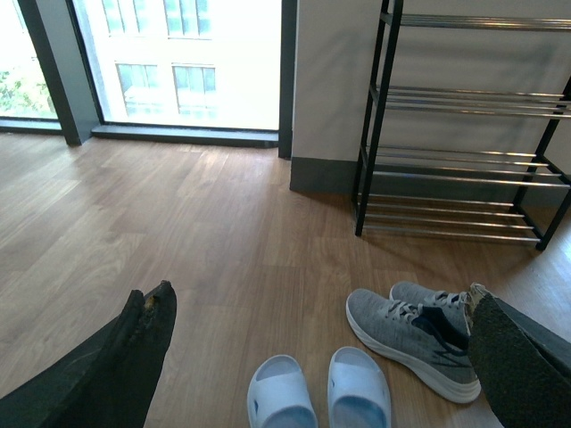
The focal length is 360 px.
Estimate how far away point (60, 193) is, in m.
1.130
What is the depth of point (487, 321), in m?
0.087
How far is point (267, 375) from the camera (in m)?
0.542
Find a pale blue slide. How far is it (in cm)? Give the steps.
Pixel: (358, 388)
Opposite edges: (328, 387), (387, 387)
Span in the image = 387 − 328 = 59 px
Real span ≈ 8.8 cm
Depth = focal length × real span / span in the image = 360 × 8.8 / 59 = 53.7 cm
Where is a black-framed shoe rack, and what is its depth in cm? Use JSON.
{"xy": [502, 218], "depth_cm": 101.1}
